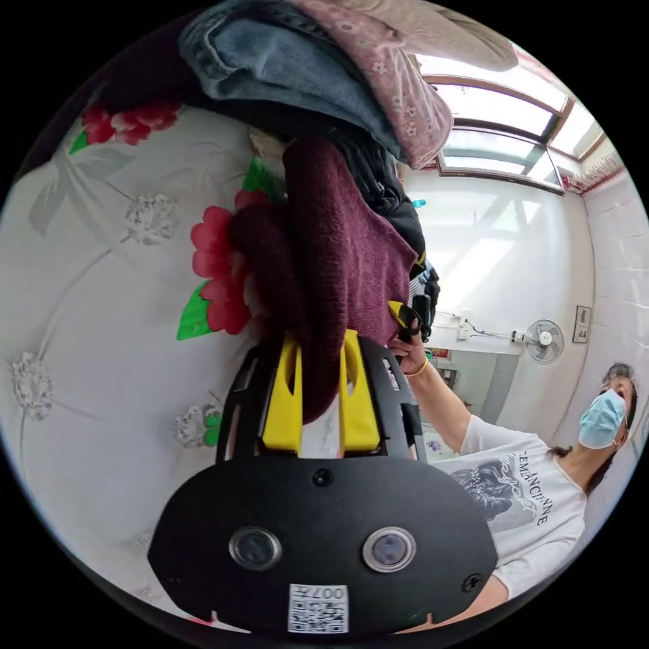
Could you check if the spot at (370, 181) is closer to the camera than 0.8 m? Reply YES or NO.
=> YES
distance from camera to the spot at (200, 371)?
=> 0.15 m.
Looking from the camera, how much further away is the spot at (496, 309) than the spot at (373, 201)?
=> Looks like 2.03 m.
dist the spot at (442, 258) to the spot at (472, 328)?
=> Just about 1.35 m.
